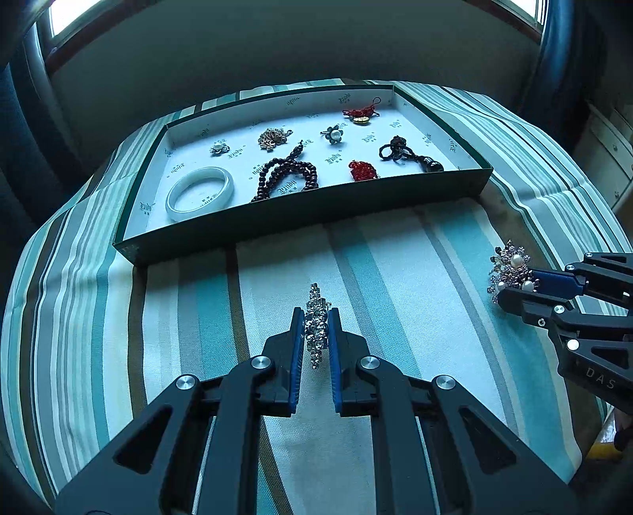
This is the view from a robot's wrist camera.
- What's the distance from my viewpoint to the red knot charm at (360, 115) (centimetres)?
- 27 cm.
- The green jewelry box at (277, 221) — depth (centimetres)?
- 17 cm.
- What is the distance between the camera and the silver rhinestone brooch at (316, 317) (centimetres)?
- 12 cm.
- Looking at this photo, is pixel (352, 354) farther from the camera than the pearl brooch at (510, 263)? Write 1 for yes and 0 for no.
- 0
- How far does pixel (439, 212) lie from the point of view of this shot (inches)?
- 7 in.
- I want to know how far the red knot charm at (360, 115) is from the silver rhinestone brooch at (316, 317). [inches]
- 10 in.
